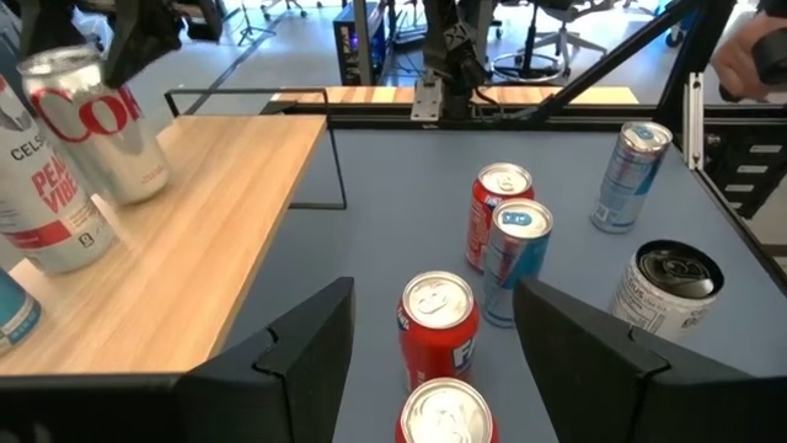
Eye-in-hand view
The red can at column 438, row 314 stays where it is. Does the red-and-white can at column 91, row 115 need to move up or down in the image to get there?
down
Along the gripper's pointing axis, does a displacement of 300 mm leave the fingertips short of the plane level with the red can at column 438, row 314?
no
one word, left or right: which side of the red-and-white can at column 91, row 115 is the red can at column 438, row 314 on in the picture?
right
